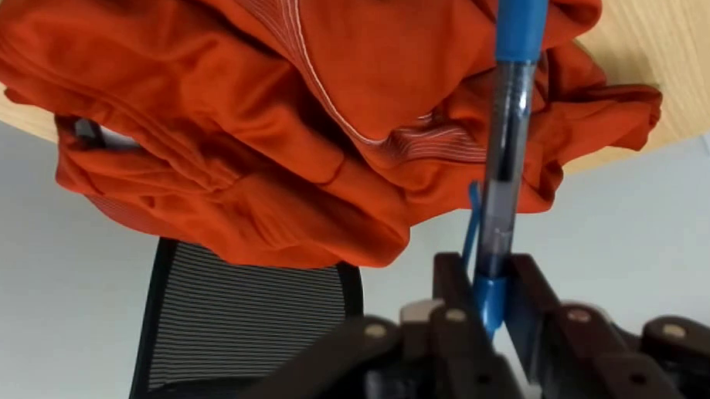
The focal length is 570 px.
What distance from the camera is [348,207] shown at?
434 millimetres

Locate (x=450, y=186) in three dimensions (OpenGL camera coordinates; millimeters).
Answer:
(71, 10, -418)

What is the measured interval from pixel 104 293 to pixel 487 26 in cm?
115.0

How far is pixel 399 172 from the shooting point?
1.348 ft

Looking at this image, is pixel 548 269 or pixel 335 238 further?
pixel 548 269

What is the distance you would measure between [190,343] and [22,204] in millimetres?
561

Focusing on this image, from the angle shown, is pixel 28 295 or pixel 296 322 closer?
pixel 296 322

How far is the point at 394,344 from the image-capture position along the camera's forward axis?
0.381ft

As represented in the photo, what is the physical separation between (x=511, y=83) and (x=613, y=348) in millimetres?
69

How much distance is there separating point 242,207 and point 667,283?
1.06 metres

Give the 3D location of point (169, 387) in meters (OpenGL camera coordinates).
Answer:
(-0.274, -0.280, -0.839)

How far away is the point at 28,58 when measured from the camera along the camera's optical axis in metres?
0.34

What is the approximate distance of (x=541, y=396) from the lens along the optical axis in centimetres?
12.9

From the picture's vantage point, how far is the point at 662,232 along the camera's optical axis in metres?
1.20

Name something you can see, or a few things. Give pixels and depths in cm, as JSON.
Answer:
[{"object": "pen", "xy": [510, 120], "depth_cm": 14.7}]

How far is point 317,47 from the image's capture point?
0.30m

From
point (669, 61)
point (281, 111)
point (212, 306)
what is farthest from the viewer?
point (212, 306)

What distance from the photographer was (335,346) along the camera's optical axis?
0.11m
